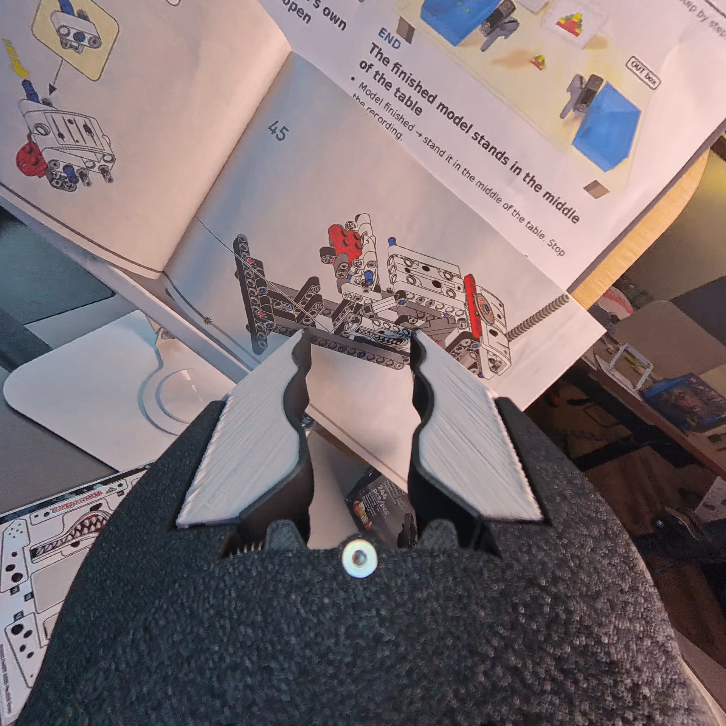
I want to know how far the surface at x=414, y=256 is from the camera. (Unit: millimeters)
142

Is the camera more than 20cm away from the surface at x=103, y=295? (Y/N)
Y

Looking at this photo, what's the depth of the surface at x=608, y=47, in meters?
0.124

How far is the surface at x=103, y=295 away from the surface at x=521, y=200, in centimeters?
39.1

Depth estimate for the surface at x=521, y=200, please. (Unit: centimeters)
13.9

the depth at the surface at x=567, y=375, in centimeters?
145.6

